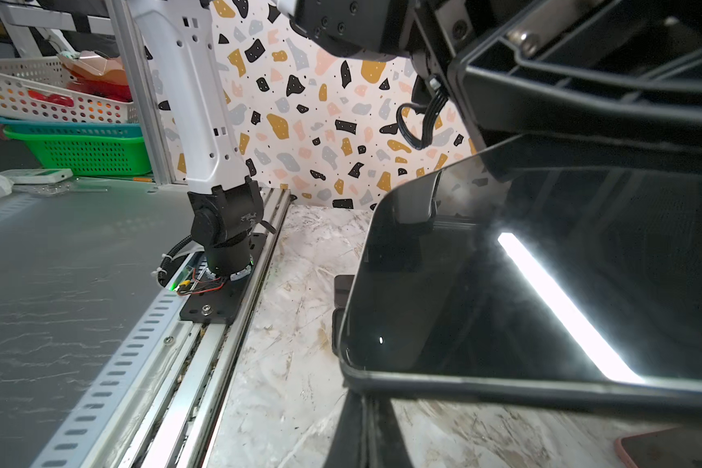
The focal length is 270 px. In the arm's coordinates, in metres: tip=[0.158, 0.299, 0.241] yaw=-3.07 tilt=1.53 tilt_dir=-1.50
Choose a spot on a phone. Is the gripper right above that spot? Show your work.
Phone: at (659, 459)
Where the gripper would land: below the picture
Gap right in the picture ≈ 0.356 m
Gap up in the picture ≈ 0.086 m
Picture right, in the arm's axes = (cos(yaw), sin(yaw)) = (cos(-3.07), sin(-3.07)) = (-0.997, -0.072)
Picture up, in the arm's axes = (-sin(yaw), cos(yaw)) = (0.072, -0.997)
Move = gap right × picture right + gap up × picture up = 0.356 × (-0.997, -0.072) + 0.086 × (0.072, -0.997) = (-0.349, -0.111) m
Target = tip + move = (0.158, 0.299) + (-0.349, -0.111) = (-0.191, 0.188) m
Length of the move = √((-0.349)² + (-0.111)²) = 0.366 m
Lined up (within 0.02 m)? 0.366 ≥ 0.02, so no
